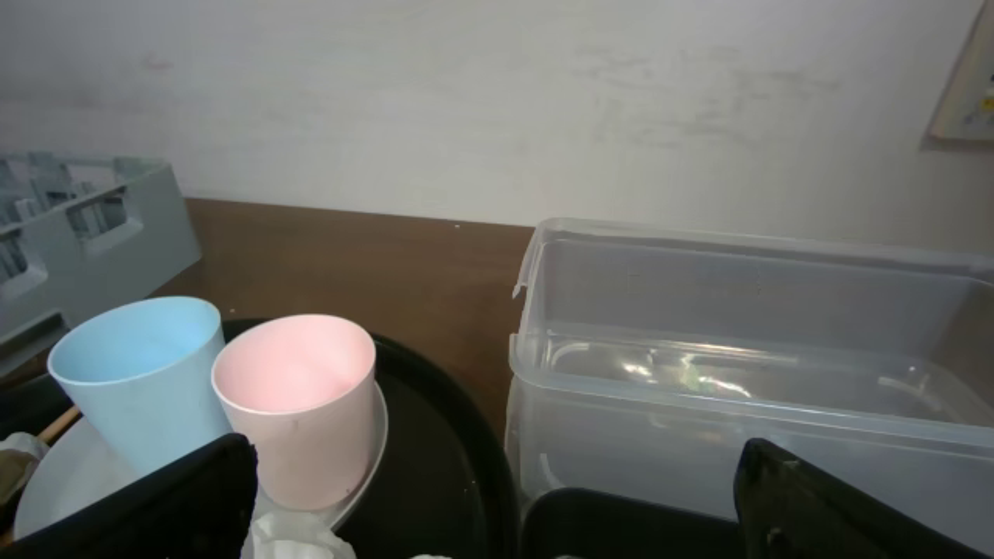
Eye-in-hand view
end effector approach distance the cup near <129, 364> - 16 centimeters.
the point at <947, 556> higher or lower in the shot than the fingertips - Lower.
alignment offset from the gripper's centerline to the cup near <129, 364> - Left by 21 centimeters, down by 9 centimeters.
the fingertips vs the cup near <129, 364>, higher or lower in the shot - Lower.
